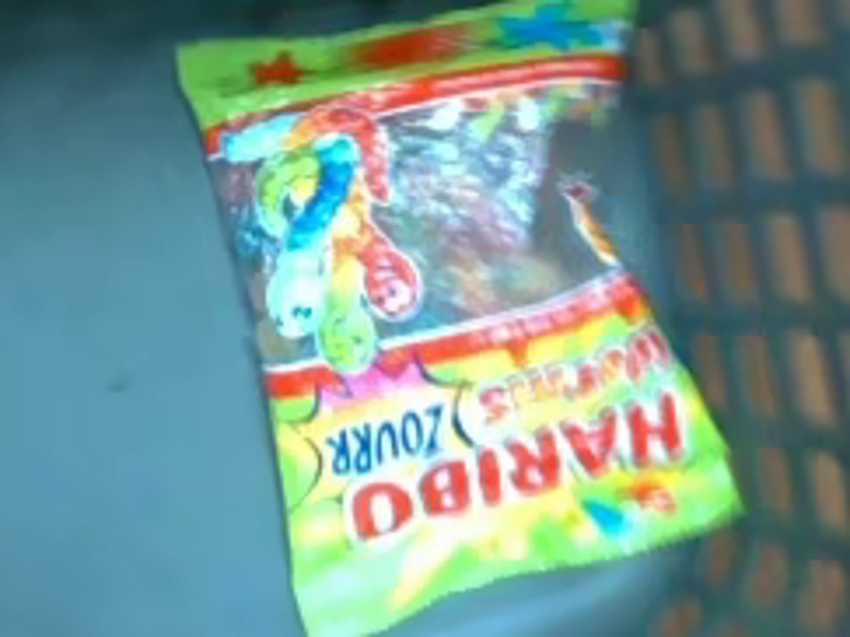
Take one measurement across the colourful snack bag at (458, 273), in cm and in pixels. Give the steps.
True span ≈ 17.4 cm
Edges: (404, 27), (525, 573)
Span in pixels = √((525 − 404)² + (573 − 27)²) = 559 px
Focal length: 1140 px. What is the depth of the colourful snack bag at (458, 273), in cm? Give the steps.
Depth = focal length × true span / span in pixels = 1140 × 17.4 / 559 = 35.5 cm
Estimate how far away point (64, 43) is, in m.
0.33
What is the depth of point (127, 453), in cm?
33.0
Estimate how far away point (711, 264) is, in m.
0.35
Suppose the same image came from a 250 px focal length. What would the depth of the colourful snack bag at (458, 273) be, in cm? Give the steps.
Depth = focal length × true span / span in pixels = 250 × 17.4 / 559 = 7.8 cm
